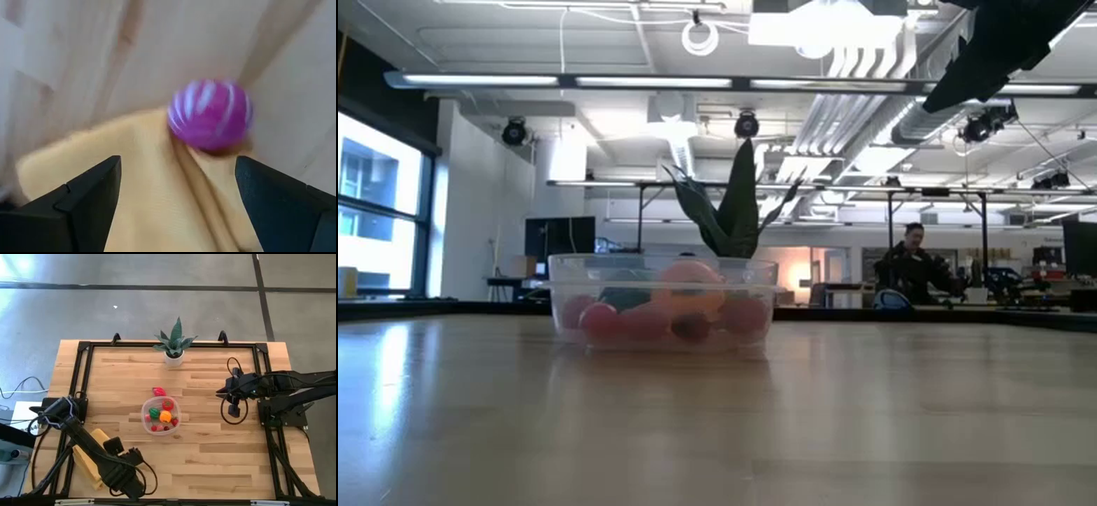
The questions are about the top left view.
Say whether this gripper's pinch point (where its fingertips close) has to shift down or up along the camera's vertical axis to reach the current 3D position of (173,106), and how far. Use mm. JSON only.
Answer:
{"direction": "up", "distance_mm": 34}

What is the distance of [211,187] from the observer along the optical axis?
0.177m

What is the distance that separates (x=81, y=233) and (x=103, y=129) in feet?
0.461

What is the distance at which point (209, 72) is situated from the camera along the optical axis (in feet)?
0.574

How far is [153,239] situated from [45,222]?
6.96 inches

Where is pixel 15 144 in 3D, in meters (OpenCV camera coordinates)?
(-0.173, 0.021, 0.250)

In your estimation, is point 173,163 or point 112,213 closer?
point 112,213

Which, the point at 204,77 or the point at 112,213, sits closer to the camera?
the point at 112,213

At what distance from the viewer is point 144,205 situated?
7.65 inches

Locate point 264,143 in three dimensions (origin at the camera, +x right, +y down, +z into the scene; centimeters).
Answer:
(7.8, 1.4, 18.5)

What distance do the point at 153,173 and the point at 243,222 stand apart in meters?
0.081

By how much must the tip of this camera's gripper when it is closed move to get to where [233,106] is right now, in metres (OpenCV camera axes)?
(0.033, -0.033, 0.033)

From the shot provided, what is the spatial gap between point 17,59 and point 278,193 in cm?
24.0

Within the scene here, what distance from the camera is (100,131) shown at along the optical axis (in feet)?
0.653

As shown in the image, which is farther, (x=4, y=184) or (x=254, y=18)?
(x=4, y=184)

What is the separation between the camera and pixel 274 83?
0.168 metres

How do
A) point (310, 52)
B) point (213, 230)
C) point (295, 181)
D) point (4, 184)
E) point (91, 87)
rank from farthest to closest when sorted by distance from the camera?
point (4, 184)
point (91, 87)
point (213, 230)
point (310, 52)
point (295, 181)

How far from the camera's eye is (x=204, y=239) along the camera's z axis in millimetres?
183

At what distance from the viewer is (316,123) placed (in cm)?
17.1

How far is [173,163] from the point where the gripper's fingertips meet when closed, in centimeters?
6.7

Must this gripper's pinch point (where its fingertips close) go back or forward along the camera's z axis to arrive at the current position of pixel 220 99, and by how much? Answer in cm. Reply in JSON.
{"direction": "forward", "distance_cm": 3.3}

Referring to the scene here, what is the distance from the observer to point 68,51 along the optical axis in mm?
196

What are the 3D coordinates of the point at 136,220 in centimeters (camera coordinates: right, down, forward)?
(-2.9, 8.5, 20.3)

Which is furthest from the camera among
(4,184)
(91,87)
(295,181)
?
(4,184)

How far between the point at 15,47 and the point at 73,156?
0.376 feet

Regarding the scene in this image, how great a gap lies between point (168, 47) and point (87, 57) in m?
0.072

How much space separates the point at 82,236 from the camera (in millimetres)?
65
